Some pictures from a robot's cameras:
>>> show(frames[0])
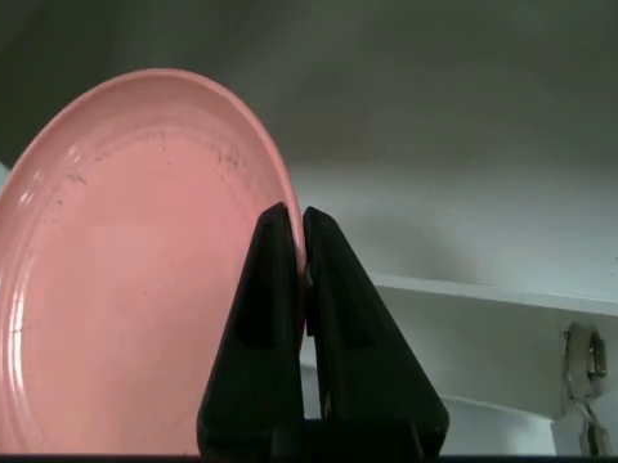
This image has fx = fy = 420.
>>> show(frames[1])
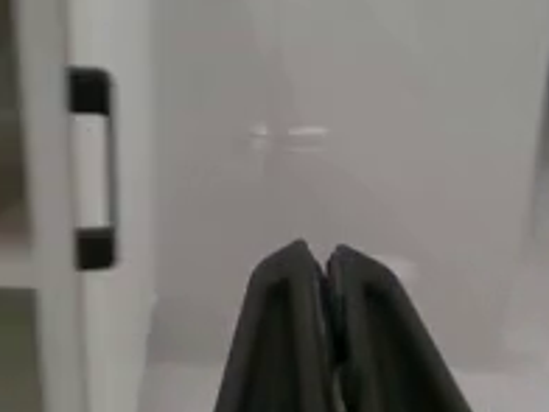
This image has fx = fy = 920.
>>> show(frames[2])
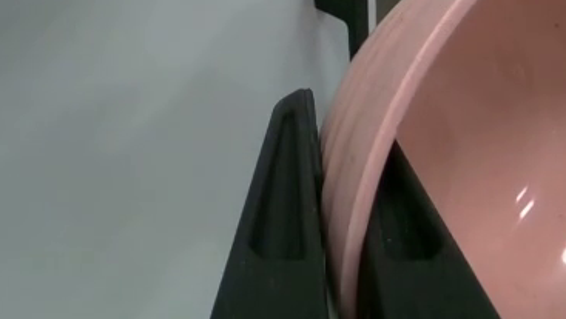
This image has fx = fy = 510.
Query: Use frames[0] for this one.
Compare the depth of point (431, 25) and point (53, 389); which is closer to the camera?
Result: point (53, 389)
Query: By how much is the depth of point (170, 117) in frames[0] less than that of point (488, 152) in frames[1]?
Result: 124.2 cm
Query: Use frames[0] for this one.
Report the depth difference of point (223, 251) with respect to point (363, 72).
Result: approx. -17.1 cm
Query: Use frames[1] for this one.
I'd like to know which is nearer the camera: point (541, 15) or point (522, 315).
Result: point (541, 15)
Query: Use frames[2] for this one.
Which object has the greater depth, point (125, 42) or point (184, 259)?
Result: point (184, 259)
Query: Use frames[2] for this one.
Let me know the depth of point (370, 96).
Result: approx. 8.4 cm
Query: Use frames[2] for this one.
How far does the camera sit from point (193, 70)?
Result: approx. 17.2 cm
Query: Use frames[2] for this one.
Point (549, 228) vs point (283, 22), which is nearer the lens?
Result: point (549, 228)
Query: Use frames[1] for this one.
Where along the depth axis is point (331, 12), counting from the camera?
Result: approx. 130.3 cm
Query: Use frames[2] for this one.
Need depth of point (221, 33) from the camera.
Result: approx. 17.4 cm
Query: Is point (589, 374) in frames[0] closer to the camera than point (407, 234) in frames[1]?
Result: yes
